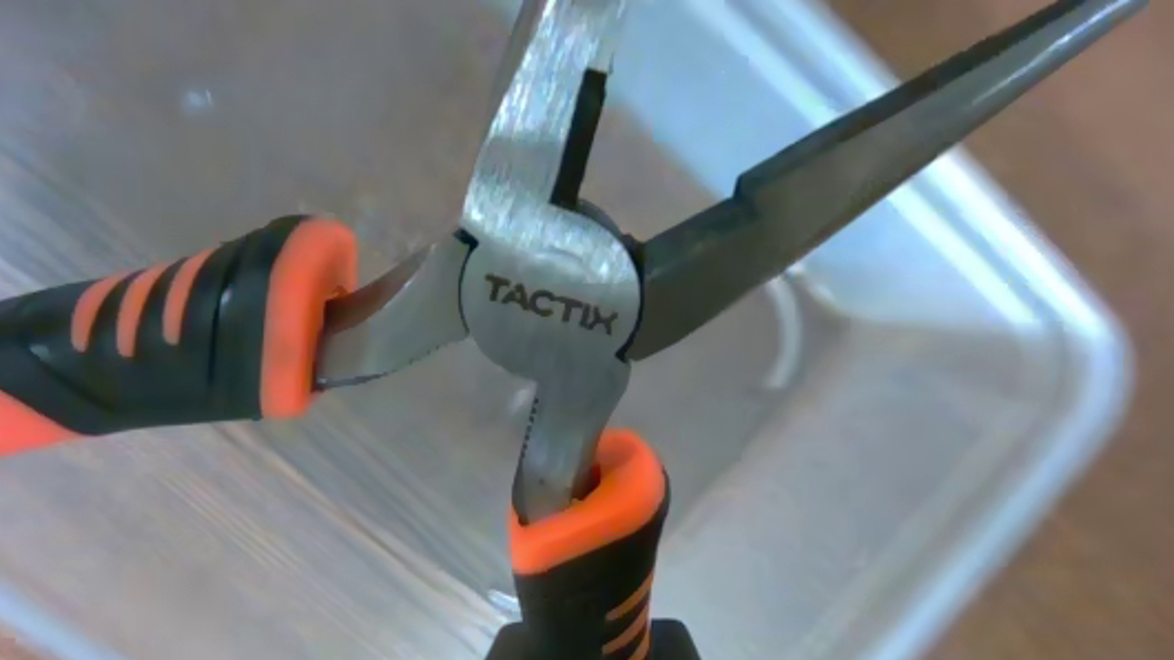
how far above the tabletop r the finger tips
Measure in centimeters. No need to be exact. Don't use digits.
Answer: fifteen centimetres
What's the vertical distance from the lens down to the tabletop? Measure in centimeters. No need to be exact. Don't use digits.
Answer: twenty-four centimetres
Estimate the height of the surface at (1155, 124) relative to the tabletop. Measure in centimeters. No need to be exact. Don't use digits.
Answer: zero centimetres
